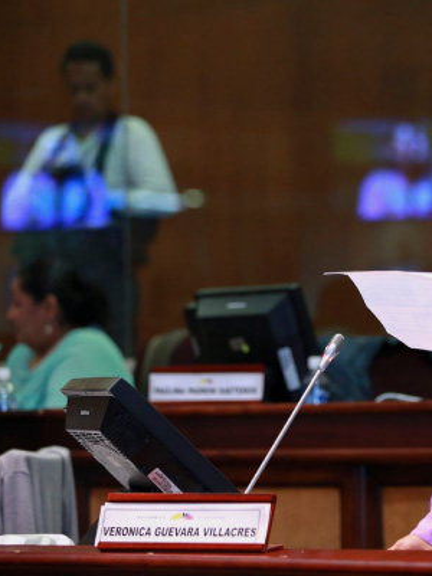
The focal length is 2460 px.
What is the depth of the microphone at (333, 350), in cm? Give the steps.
Edges: (342, 334), (320, 369)
Physical size across the view ~ 6.9 cm
Size in the image = sqrt((342 - 320)**2 + (369 - 334)**2) = 41 px
Distance from the camera = focal length * physical size / size in the image = 2460 * 6.9 / 41 = 414.0 cm
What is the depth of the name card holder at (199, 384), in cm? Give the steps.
Edges: (148, 384), (265, 383)
Physical size across the view ~ 33.5 cm
Size in the image = sqrt((265 - 148)**2 + (384 - 383)**2) = 117 px
Distance from the camera = focal length * physical size / size in the image = 2460 * 33.5 / 117 = 704.4 cm
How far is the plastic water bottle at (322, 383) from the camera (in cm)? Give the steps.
Edges: (318, 356), (314, 404)
Physical size across the view ~ 15.6 cm
Size in the image = sqrt((318 - 314)**2 + (404 - 356)**2) = 48 px
Distance from the camera = focal length * physical size / size in the image = 2460 * 15.6 / 48 = 799.5 cm
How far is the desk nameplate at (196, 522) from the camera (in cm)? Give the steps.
Edges: (98, 521), (272, 522)
Physical size across the view ~ 24.5 cm
Size in the image = sqrt((272 - 98)**2 + (522 - 521)**2) = 174 px
Distance from the camera = focal length * physical size / size in the image = 2460 * 24.5 / 174 = 346.4 cm
